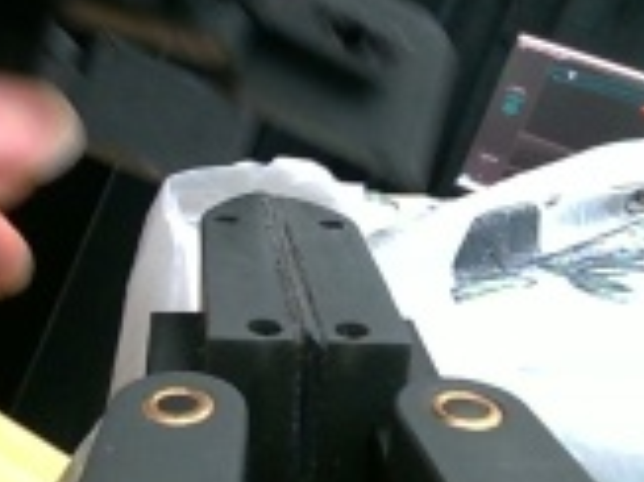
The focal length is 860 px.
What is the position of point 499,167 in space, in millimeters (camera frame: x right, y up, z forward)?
(365, 155, 1875)

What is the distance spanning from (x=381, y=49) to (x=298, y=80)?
18mm

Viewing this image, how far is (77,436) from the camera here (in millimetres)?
1716

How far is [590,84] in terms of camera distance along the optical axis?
183.0 cm

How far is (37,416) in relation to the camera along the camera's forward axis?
5.686 feet

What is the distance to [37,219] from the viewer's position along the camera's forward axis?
1539mm

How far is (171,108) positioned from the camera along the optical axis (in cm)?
18.8

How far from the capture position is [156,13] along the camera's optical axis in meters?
0.116

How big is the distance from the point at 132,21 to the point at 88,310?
1633mm

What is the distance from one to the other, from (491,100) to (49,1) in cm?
182.5

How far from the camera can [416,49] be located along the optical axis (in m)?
0.138

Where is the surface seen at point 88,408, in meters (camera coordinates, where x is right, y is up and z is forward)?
(-0.473, -0.340, 1.702)

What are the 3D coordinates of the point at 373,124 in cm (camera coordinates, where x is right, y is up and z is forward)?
(0.7, 1.7, 12.9)

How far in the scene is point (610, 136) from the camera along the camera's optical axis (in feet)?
5.968

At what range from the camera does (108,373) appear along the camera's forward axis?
167.9 centimetres

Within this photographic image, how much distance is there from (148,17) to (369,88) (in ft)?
0.115
